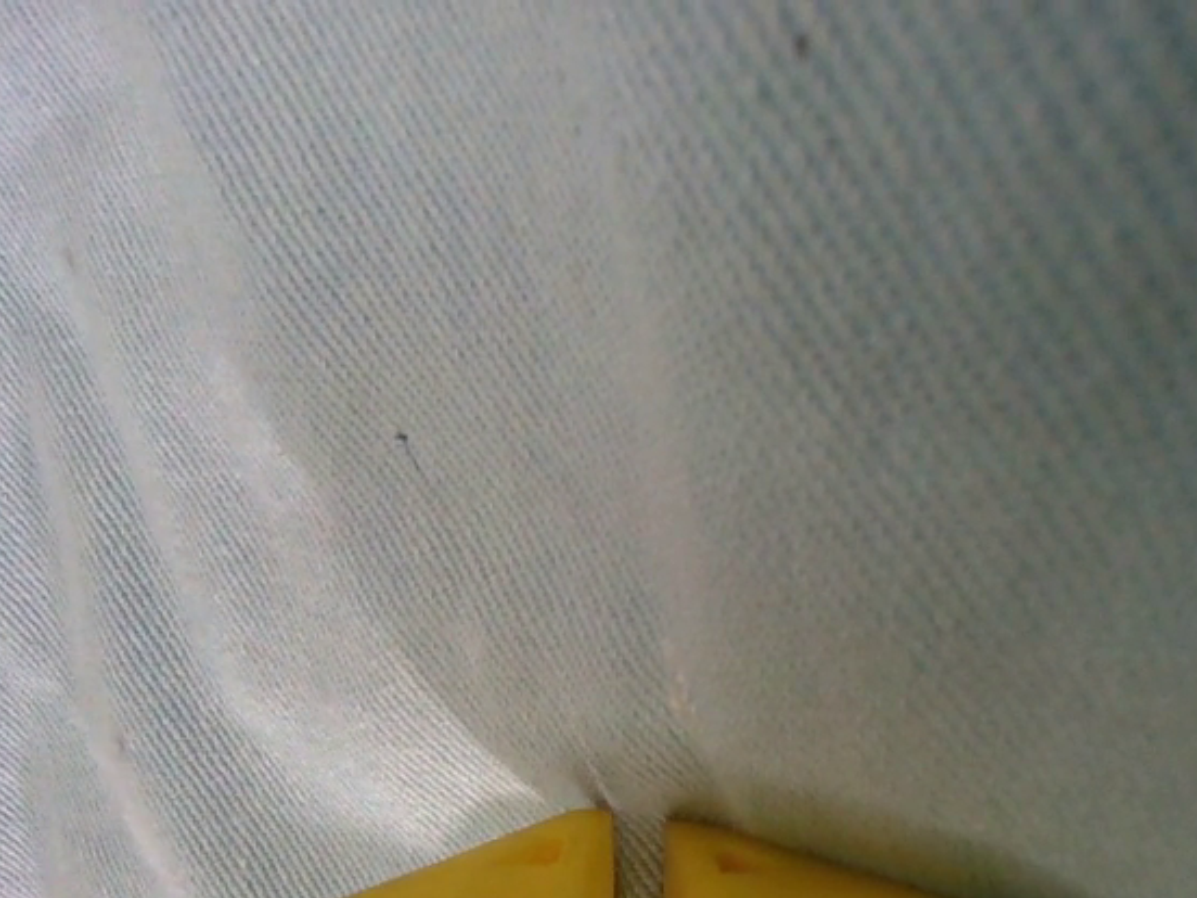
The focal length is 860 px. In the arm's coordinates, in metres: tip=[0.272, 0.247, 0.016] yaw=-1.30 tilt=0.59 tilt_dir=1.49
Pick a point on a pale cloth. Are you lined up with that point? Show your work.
Pale cloth: pixel (831, 391)
Where the gripper would land: (663, 852)
Offset right in the picture ≈ 0.022 m
Offset up in the picture ≈ 0.053 m
Picture right, in the arm's axes = (cos(yaw), sin(yaw)) = (cos(-1.30), sin(-1.30)) = (0.267, -0.964)
Picture up, in the arm's axes = (-sin(yaw), cos(yaw)) = (0.964, 0.267)
Move = offset right · picture right + offset up · picture up = 0.022 · (0.267, -0.964) + 0.053 · (0.964, 0.267) = (0.057, -0.007) m
Goal = tip + move = (0.272, 0.247) + (0.057, -0.007) = (0.329, 0.240) m
Length of the move = √(0.057² + (-0.007)²) = 0.057 m
Lined up (within 0.02 m)? 0.057 ≥ 0.02, so no
